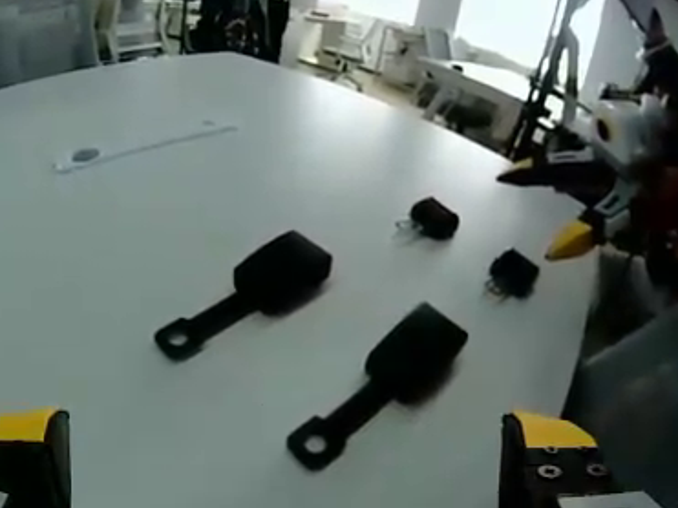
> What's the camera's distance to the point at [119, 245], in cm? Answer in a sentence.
Looking through the camera, the point at [119, 245] is about 31.2 centimetres away.
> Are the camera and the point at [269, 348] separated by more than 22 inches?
No
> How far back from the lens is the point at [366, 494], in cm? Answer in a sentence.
From the lens, the point at [366, 494] is about 20.0 centimetres away.
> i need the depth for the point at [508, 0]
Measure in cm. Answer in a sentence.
The distance from the camera to the point at [508, 0] is 335.6 centimetres.
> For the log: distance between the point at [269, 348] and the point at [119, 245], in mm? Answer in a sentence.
From the point at [269, 348] to the point at [119, 245] it is 172 millimetres.
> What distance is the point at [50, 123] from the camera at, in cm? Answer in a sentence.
In this image, the depth of the point at [50, 123] is roughly 48.2 centimetres.
